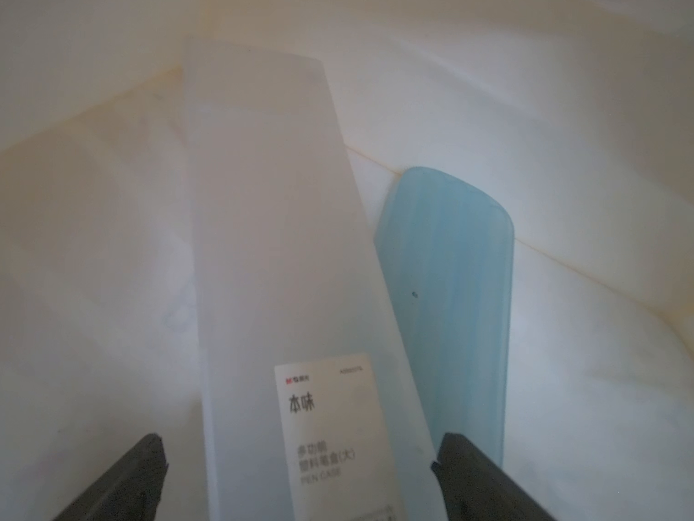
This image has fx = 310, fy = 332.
proximity winner the surface at column 270, row 138 vs the surface at column 631, row 378: The surface at column 270, row 138
line length the surface at column 446, row 413 to the surface at column 270, row 138: 15.7 cm
measured depth of the surface at column 317, row 327: 11.6 cm
depth gap the surface at column 446, row 413 vs the surface at column 193, row 360: 3.0 cm
d(the surface at column 631, row 378, the surface at column 474, row 97): 19.2 cm
